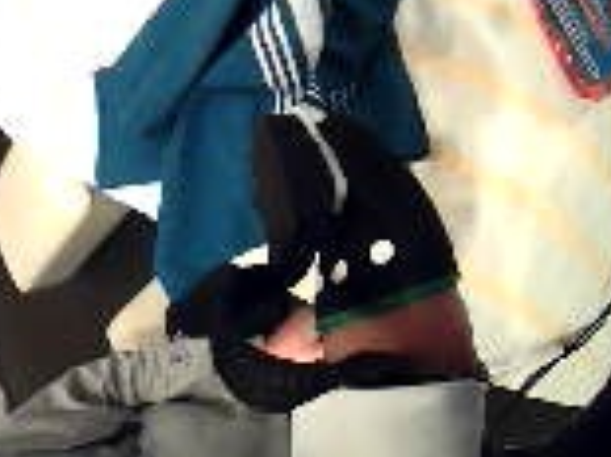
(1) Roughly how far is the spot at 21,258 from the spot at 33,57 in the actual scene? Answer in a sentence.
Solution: distance from the spot at 21,258 to the spot at 33,57 is roughly 33.3 inches
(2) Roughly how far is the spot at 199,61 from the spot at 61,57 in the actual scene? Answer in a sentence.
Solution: distance from the spot at 199,61 to the spot at 61,57 is roughly 10.9 inches
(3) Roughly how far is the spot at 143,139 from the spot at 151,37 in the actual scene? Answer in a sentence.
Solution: distance from the spot at 143,139 to the spot at 151,37 is roughly 4.1 inches
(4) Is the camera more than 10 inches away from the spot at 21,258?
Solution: yes
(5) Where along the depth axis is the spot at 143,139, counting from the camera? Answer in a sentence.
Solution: Looking through the camera, the spot at 143,139 is about 9.8 inches away.
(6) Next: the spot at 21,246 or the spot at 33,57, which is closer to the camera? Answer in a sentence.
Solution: Comparing the spot at 21,246 and the spot at 33,57, the smaller distance from the camera belongs to the spot at 33,57.
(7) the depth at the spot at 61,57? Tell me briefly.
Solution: The spot at 61,57 is at a depth of 10.6 inches.
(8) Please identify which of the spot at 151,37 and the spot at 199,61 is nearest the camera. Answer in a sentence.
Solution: Of the spot at 151,37 and the spot at 199,61, the lower depth value goes to the spot at 199,61.
